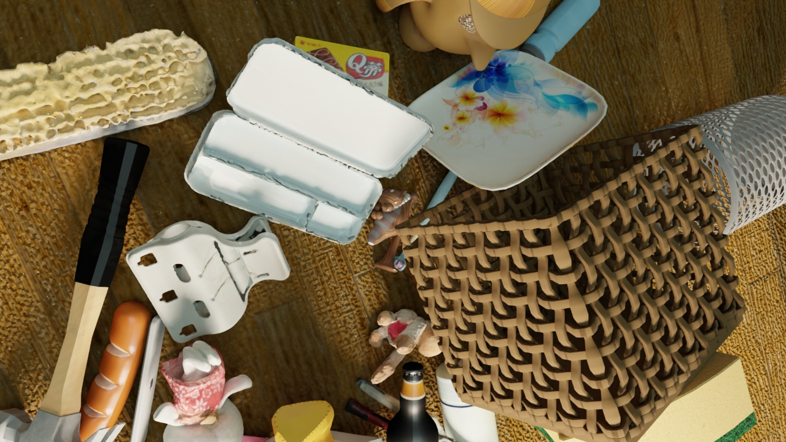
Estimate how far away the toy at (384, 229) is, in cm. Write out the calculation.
Edge pixels: (395, 188), (379, 269)
Actual size ≈ 9.7 cm
Size in pixels = √((395 − 379)² + (269 − 188)²) = 83 px
Focal length ≈ 560 px
Depth = focal length × actual size / size in pixels = 560 × 9.7 / 83 = 65.4 cm
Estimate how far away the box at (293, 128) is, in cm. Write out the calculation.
Edge pixels: (213, 114), (375, 204)
Actual size ≈ 19.2 cm
Size in pixels = √((375 − 213)² + (204 − 114)²) = 185 px
Depth = focal length × actual size / size in pixels = 560 × 19.2 / 185 = 58.1 cm
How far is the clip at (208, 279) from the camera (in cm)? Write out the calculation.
Edge pixels: (153, 307), (275, 235)
Actual size ≈ 15.0 cm
Size in pixels = √((275 − 153)² + (307 − 235)²) = 142 px
Depth = focal length × actual size / size in pixels = 560 × 15.0 / 142 = 59.2 cm
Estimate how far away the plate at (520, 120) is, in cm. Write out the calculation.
Edge pixels: (435, 159), (566, 72)
Actual size ≈ 17.8 cm
Size in pixels = √((566 − 435)² + (159 − 72)²) = 157 px
Depth = focal length × actual size / size in pixels = 560 × 17.8 / 157 = 63.5 cm
